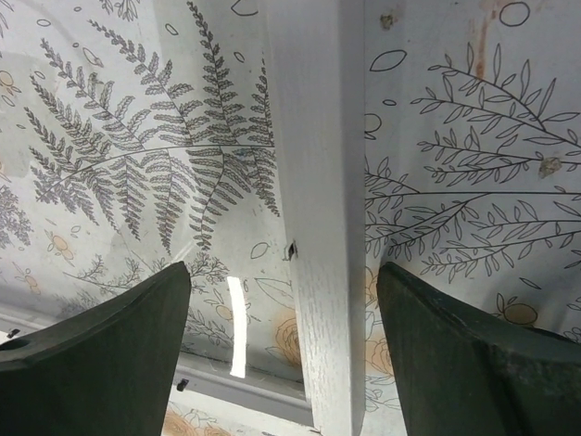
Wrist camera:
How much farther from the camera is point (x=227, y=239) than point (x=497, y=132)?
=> 60mm
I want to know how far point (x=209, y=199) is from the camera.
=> 165mm
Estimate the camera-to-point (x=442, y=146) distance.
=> 121mm
